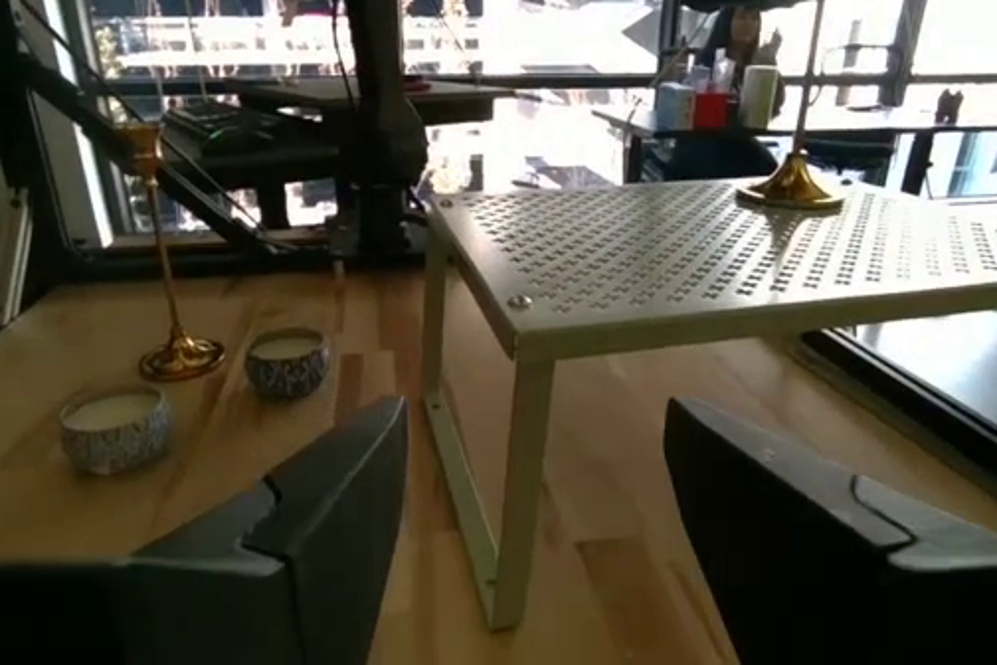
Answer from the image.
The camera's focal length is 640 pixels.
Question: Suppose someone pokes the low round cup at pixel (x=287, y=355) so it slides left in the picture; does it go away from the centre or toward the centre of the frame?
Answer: away from the centre

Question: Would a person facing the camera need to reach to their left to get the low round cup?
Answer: no

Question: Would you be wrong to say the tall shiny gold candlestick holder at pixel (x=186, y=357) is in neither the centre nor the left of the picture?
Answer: yes

